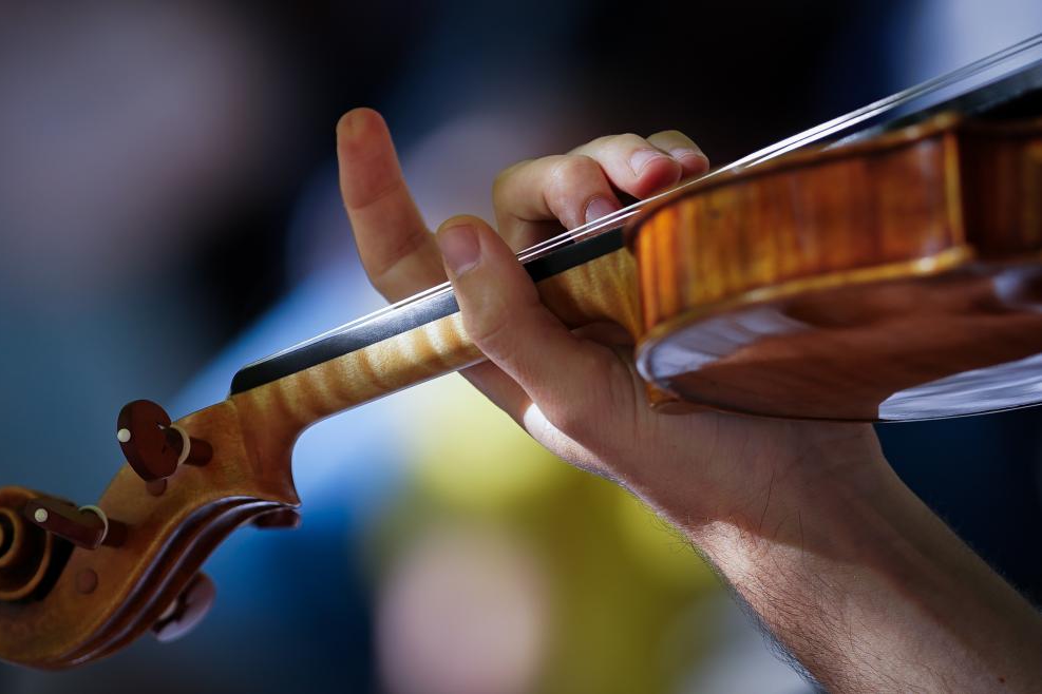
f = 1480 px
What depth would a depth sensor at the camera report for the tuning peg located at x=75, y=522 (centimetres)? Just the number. 45.2
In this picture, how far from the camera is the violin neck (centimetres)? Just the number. 44.4
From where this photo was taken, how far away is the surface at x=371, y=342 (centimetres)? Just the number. 45.4
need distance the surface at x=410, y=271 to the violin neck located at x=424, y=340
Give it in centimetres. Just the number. 11.9
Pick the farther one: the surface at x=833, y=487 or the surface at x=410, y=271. surface at x=410, y=271
